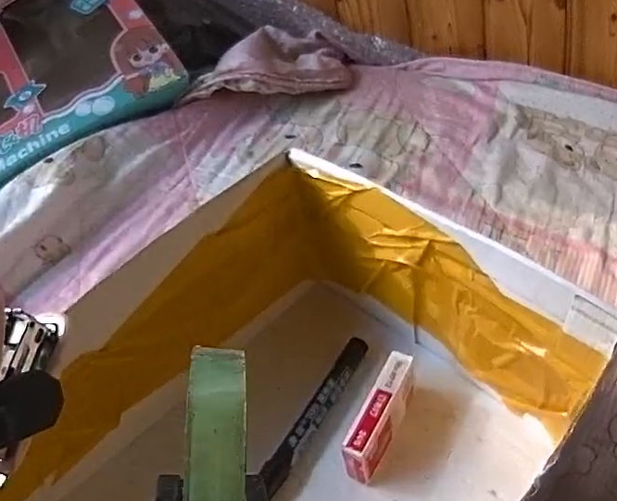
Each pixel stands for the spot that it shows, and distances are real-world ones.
The distance separating point <162, 186> and point <138, 258> is roughly 10.5 in.
Point <313, 245> appears at a camera distance of 15.6 in.
The Euclidean distance from point <579, 273> to point <15, 255> measures 19.0 in.
Of point <162, 186> and point <579, 273>, the one farther from the camera is point <162, 186>.
Of point <15, 255> and point <396, 268>, the one nearer the lens is point <396, 268>.
